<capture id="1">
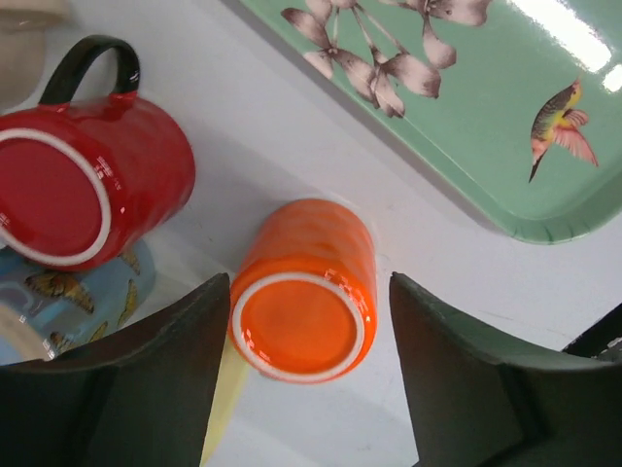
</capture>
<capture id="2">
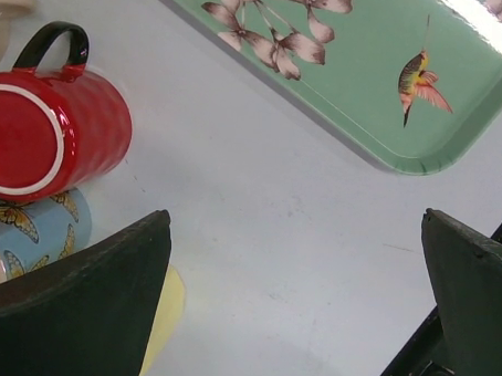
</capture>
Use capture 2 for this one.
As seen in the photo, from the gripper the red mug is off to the left.
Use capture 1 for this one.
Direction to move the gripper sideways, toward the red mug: left.
